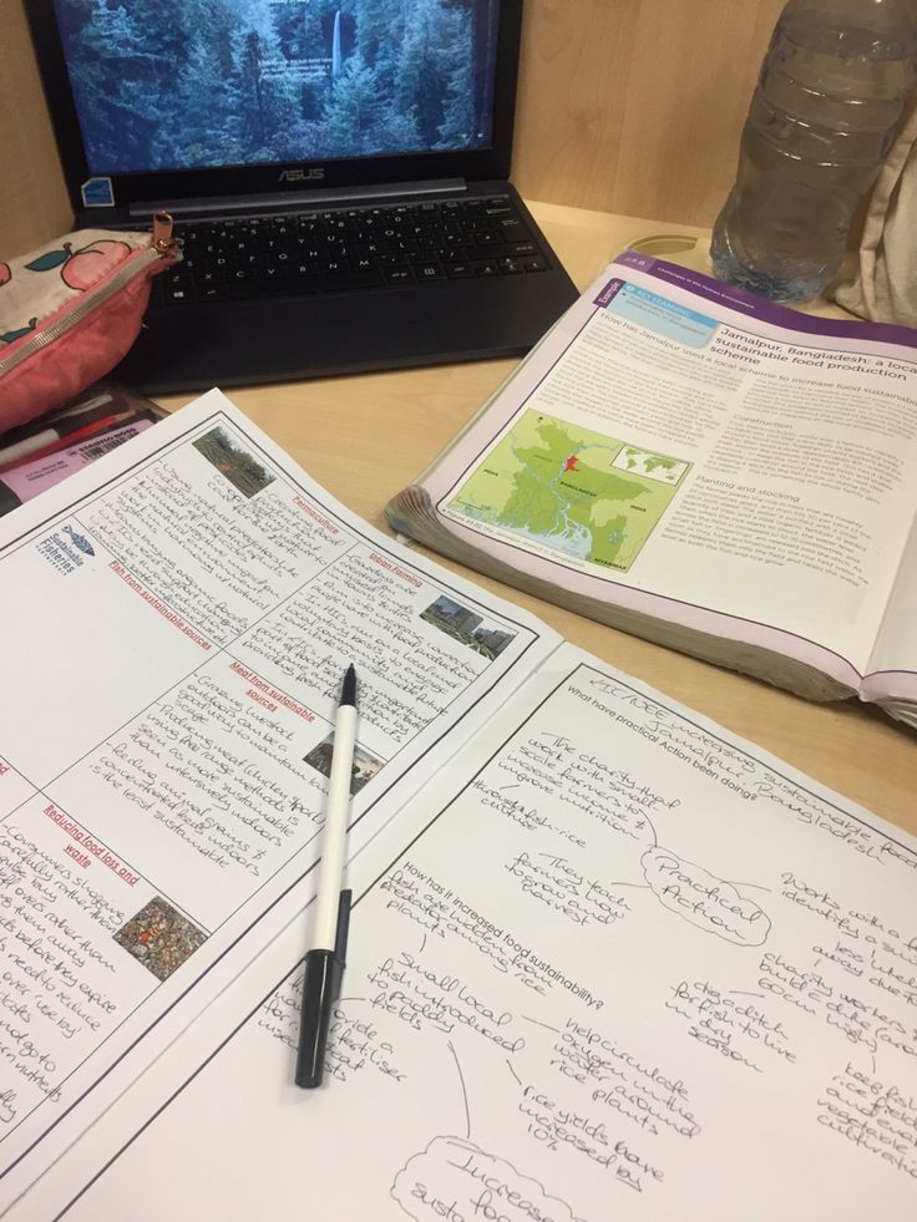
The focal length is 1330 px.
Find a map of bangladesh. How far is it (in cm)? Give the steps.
Location: (570, 491)
Opposite edges: (465, 483), (672, 498)
Size in pixels = √((672 − 465)² + (498 − 483)²) = 208 px
Physical size ≈ 9.7 cm
Distance from the camera = focal length × physical size ÷ size in pixels = 1330 × 9.7 ÷ 208 = 62.0 cm
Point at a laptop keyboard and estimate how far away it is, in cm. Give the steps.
Location: (348, 252)
Opposite edges: (153, 282), (531, 233)
Size in pixels = √((531 − 153)² + (282 − 233)²) = 381 px
Physical size ≈ 21.4 cm
Distance from the camera = focal length × physical size ÷ size in pixels = 1330 × 21.4 ÷ 381 = 74.7 cm
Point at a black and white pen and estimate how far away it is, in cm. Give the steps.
Location: (329, 898)
Opposite edges: (310, 1085), (351, 667)
Size in pixels = √((351 − 310)² + (1085 − 667)²) = 420 px
Physical size ≈ 14.9 cm
Distance from the camera = focal length × physical size ÷ size in pixels = 1330 × 14.9 ÷ 420 = 47.2 cm
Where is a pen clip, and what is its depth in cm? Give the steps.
Location: (342, 939)
Opposite edges: (335, 999), (345, 891)
Size in pixels = √((345 − 335)² + (999 − 891)²) = 108 px
Physical size ≈ 3.9 cm
Distance from the camera = focal length × physical size ÷ size in pixels = 1330 × 3.9 ÷ 108 = 48.0 cm
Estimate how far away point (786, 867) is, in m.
0.499
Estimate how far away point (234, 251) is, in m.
0.738
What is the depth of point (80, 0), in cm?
67.8
